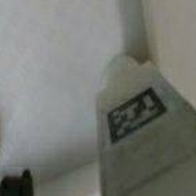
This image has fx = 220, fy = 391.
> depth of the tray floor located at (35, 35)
Around 137 mm.
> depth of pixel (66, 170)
Around 150 mm.
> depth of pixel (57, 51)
Around 138 mm.
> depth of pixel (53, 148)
Around 148 mm.
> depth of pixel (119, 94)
Around 100 mm.
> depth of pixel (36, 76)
Around 141 mm.
